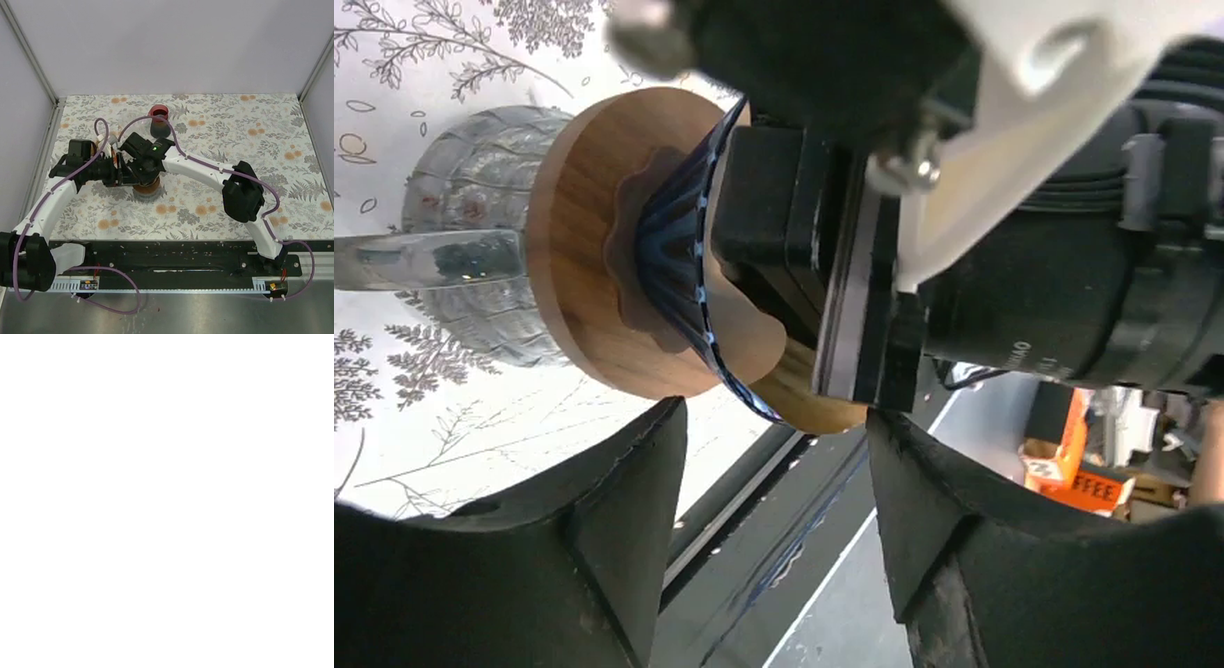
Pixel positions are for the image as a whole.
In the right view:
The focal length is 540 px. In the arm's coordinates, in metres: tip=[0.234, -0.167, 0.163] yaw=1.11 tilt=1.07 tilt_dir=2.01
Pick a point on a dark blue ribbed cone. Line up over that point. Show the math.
Dark blue ribbed cone: pixel (670, 237)
Going straight down, the gripper lands at: (673, 386)
Gap right in the image ~ -0.024 m
Gap up in the image ~ 0.045 m
Image right, in the arm's axes = (cos(yaw), sin(yaw)) = (cos(1.11), sin(1.11)) = (0.445, 0.896)
Image up, in the arm's axes = (-sin(yaw), cos(yaw)) = (-0.896, 0.445)
Move = gap right * image right + gap up * image up = -0.024 * (0.445, 0.896) + 0.045 * (-0.896, 0.445) = (-0.051, -0.001) m
New position = tip + move = (0.234, -0.167) + (-0.051, -0.001) = (0.183, -0.168) m
Length of the move = sqrt((-0.051)**2 + (-0.001)**2) = 0.051 m
Lined up already (within 0.02 m)? 0.051 >= 0.02, so no
